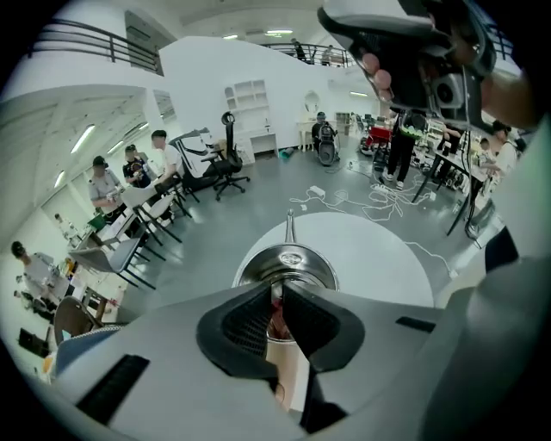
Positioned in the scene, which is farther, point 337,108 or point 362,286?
point 337,108

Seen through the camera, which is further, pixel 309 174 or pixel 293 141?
pixel 293 141

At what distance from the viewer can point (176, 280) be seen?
44.08 inches

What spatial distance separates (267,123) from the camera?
312.8 centimetres

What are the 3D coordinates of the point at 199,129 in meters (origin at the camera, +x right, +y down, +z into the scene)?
(-2.092, -2.444, 2.837)

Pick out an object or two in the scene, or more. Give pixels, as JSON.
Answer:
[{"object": "kettle", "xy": [288, 263]}, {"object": "tea bag", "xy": [278, 324]}]

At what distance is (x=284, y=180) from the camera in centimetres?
230.1

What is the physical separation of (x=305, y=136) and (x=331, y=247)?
3.83 meters

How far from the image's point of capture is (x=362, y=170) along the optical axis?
215.0cm

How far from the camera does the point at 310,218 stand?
1.819 ft

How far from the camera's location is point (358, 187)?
1754mm

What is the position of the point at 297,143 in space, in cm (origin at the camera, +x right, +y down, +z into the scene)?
(64.2, -233.4, 365.2)

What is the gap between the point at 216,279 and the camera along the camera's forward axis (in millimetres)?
1105

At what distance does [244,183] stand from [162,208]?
60.96 inches

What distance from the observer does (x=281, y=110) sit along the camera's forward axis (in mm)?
3010

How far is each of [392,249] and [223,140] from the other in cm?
374.8

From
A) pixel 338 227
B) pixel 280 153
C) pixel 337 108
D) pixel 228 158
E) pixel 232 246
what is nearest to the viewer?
pixel 338 227

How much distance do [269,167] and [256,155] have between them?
4.033ft
